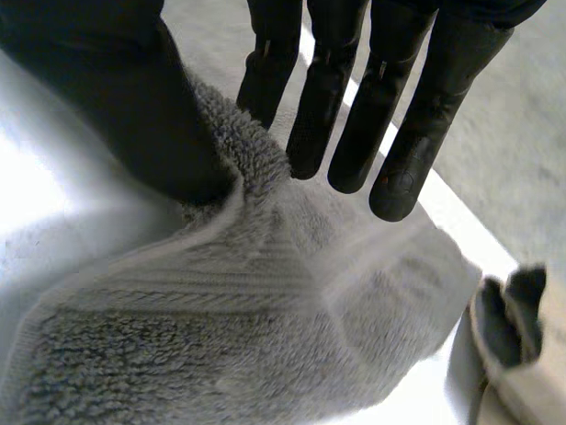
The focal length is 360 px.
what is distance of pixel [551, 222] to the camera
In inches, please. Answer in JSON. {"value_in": 20.1}
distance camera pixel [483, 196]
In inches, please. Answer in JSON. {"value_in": 21.7}
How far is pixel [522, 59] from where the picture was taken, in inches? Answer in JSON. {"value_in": 19.1}
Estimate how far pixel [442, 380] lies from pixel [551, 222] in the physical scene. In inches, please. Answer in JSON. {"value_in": 16.1}
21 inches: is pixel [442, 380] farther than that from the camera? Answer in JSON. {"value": false}
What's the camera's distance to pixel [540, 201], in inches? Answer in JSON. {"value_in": 20.2}
